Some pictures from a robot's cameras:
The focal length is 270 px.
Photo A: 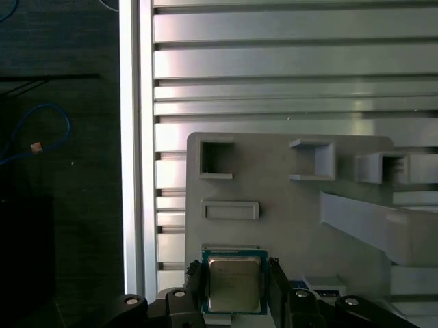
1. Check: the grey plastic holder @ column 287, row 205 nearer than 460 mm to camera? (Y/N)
Y.
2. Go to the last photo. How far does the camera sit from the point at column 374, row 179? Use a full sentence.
The distance between the lens and the point at column 374, row 179 is 251 mm.
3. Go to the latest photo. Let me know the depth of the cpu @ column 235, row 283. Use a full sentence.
From where the picture was taken, the cpu @ column 235, row 283 is about 149 mm away.
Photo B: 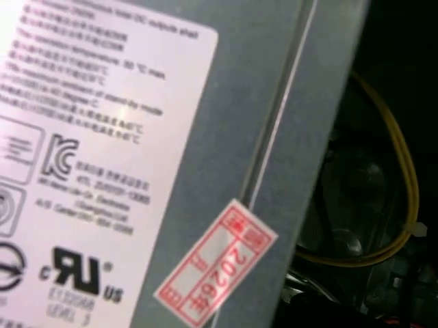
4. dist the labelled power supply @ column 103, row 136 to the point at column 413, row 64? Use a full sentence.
Between the labelled power supply @ column 103, row 136 and the point at column 413, row 64, the distance is 108 mm.
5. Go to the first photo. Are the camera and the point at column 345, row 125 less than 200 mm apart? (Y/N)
N.
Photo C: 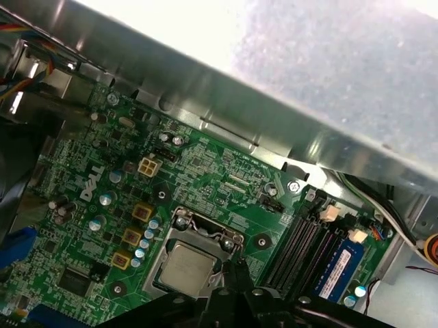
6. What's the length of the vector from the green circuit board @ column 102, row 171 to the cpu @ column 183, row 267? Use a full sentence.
In the real scene, the green circuit board @ column 102, row 171 and the cpu @ column 183, row 267 are separated by 86 mm, point to point.
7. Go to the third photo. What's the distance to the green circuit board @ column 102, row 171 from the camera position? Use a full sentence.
The green circuit board @ column 102, row 171 appears at a camera distance of 185 mm.
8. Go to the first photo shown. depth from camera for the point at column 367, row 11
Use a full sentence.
From where the picture was taken, the point at column 367, row 11 is about 291 mm away.
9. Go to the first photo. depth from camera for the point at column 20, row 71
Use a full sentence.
The distance from the camera to the point at column 20, row 71 is 1163 mm.
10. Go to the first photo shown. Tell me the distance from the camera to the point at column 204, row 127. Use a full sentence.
The range from the camera to the point at column 204, row 127 is 294 mm.
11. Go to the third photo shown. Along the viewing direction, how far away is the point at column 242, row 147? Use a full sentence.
Looking through the camera, the point at column 242, row 147 is about 188 mm away.
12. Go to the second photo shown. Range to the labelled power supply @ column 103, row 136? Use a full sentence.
From where the picture was taken, the labelled power supply @ column 103, row 136 is about 33 mm away.
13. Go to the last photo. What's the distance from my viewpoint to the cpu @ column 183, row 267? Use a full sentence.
The cpu @ column 183, row 267 appears at a camera distance of 185 mm.
